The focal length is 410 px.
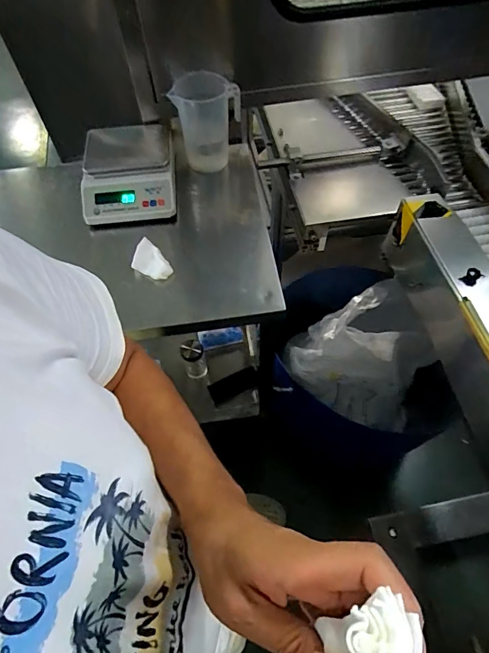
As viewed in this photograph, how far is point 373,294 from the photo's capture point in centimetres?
112.2

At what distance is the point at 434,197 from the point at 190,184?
528 mm

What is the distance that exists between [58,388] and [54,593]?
11.3 cm

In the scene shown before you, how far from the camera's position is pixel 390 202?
37.98 inches

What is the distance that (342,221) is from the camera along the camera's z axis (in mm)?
894

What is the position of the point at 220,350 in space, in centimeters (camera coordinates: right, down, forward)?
(-7.7, 7.9, 132.9)

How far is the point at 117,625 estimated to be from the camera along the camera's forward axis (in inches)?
10.22

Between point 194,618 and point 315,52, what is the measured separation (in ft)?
3.387

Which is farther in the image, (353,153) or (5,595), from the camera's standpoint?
(353,153)

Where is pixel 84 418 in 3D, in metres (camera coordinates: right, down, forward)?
(-0.106, 0.061, 0.273)

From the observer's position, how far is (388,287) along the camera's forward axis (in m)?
1.153

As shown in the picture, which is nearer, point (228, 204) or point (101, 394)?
point (101, 394)

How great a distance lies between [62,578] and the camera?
22.1cm

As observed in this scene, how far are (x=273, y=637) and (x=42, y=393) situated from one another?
0.197 m

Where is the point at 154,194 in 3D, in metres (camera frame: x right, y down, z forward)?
(-0.189, -0.277, 0.862)

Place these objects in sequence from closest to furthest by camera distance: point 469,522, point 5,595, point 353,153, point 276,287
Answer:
1. point 5,595
2. point 276,287
3. point 353,153
4. point 469,522

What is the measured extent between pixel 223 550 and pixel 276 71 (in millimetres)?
1129

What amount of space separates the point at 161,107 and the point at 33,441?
2.831 feet

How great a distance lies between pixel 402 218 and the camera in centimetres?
87.6

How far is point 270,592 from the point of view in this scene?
246 mm

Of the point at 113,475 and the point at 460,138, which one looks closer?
the point at 113,475

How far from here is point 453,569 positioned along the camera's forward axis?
4.039ft

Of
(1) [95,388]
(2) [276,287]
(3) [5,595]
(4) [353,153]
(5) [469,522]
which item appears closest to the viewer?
(3) [5,595]
